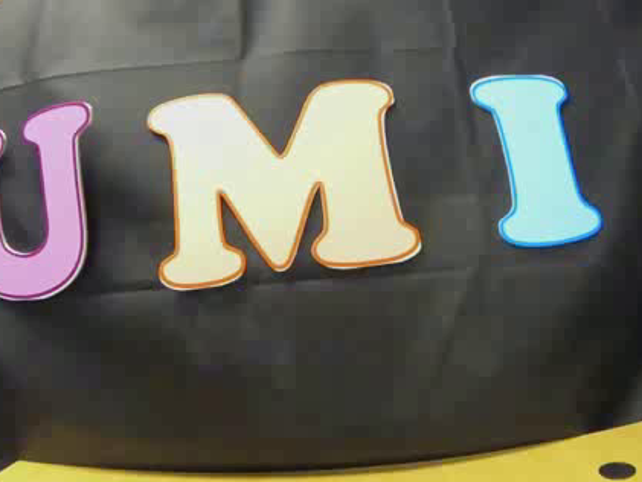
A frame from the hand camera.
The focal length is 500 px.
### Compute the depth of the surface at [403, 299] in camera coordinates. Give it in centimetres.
66.8 cm.

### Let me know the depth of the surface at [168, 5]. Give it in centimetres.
70.3 cm.

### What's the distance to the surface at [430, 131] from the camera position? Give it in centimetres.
69.0 cm.

